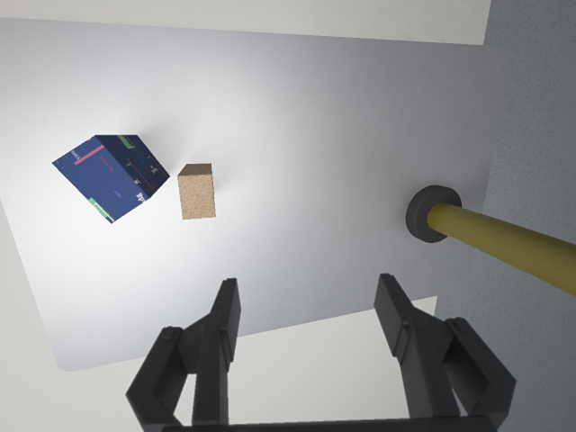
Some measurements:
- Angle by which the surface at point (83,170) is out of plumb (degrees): 90
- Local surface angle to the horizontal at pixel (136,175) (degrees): 89
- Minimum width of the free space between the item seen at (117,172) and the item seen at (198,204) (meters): 0.019
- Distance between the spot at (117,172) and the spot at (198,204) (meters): 0.066
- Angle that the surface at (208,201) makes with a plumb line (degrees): 90
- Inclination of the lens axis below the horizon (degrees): 68
